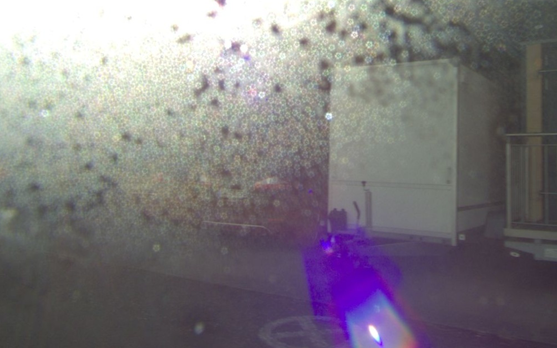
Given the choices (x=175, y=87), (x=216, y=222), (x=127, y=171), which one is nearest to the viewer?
(x=216, y=222)

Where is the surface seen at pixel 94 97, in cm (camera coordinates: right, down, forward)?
(-1002, -396, 2937)

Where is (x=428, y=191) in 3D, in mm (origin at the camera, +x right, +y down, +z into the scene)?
(1624, 176, 5928)

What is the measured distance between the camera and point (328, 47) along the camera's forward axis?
16765mm

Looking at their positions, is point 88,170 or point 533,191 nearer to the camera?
point 533,191

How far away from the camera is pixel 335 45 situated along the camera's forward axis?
1651 cm

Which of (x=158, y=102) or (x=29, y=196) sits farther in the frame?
(x=158, y=102)

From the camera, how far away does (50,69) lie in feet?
73.0

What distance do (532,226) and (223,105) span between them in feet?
64.7

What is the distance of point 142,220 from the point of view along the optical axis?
1129cm

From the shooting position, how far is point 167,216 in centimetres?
1200

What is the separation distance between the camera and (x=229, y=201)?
7.78 m

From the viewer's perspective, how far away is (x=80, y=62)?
69.3ft

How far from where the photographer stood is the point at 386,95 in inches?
244

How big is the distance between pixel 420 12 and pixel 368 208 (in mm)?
8493

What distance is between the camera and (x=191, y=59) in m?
18.4

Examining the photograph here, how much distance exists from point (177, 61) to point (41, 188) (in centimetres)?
754

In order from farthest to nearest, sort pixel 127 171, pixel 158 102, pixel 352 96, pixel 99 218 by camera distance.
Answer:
pixel 158 102
pixel 99 218
pixel 127 171
pixel 352 96

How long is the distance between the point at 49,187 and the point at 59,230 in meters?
1.90

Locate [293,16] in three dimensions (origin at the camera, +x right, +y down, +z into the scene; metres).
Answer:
(0.40, -4.00, 14.16)

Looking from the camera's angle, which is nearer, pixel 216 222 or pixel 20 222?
pixel 216 222

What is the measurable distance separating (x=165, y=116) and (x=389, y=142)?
71.0 feet

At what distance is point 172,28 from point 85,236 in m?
8.53
